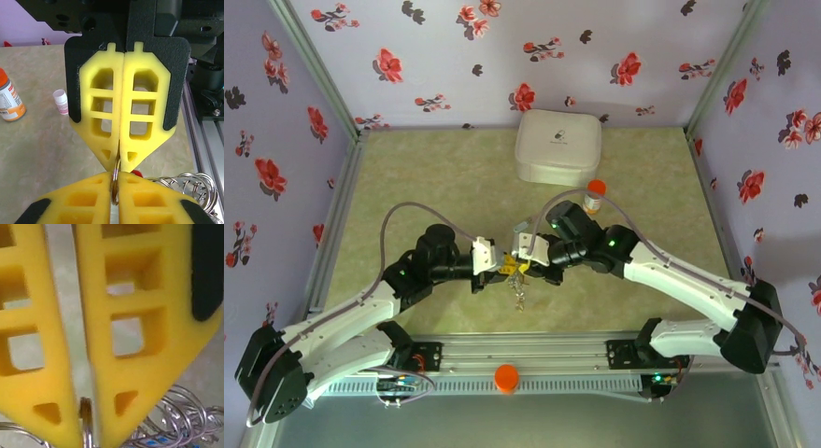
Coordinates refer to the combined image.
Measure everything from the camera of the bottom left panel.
Seen from the camera, the spot at pixel <56, 331> lies at a depth of 7.5 centimeters.
Seen from the camera, the spot at pixel <16, 384> lies at a depth of 7.7 centimeters.
Seen from the camera, the spot at pixel <106, 376> lies at a depth of 8.0 centimeters.
Seen from the camera, the spot at pixel <194, 250> lies at a depth of 7.4 centimeters.
Seen from the camera, the spot at pixel <1, 410> lies at a depth of 7.9 centimeters.
Seen from the camera, the spot at pixel <116, 382> lies at a depth of 8.0 centimeters.
